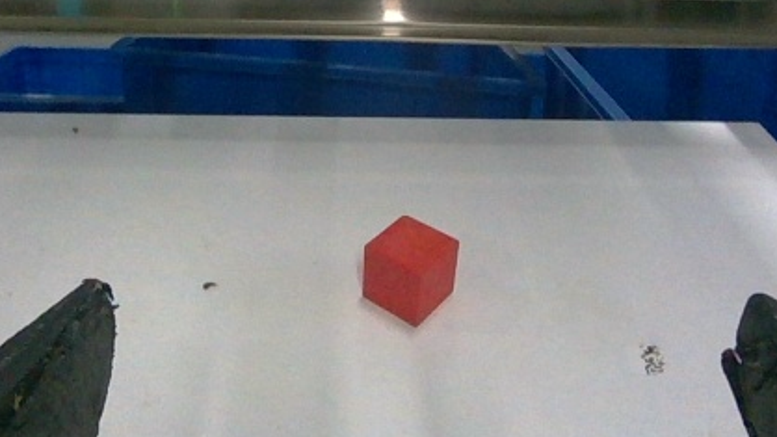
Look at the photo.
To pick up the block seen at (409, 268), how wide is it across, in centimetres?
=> 5.2 cm
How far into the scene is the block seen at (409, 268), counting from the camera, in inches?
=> 14.1 in
